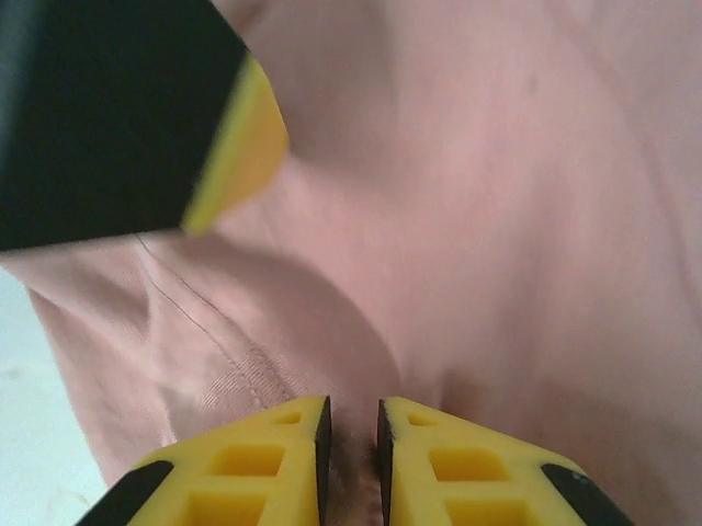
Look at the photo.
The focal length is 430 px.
Input: Give me the range from the camera to point [126, 20].
1. 6.2 cm
2. 12.0 cm
Output: 1. 6.2 cm
Input: Is the t-shirt at [494, 219] more distant from the camera than 29 cm?
1. No
2. Yes
Output: 1. No
Input: How far does the camera sit from point [30, 173]?
1. 6.4 cm
2. 30.3 cm
3. 18.0 cm
4. 10.7 cm
Output: 1. 6.4 cm
Input: How far does point [128, 82] lie from the point of view of this shot?
1. 6.6 cm
2. 12.6 cm
3. 24.0 cm
4. 3.5 cm
Output: 1. 6.6 cm
Input: distance camera point [555, 469]
1. 3.0 cm
2. 1.5 cm
3. 6.3 cm
Output: 3. 6.3 cm
Input: Measure the t-shirt at [494, 219] to point [128, 82], straight line.
1. 5.3 cm
2. 9.5 cm
3. 29.8 cm
4. 16.8 cm
Output: 2. 9.5 cm
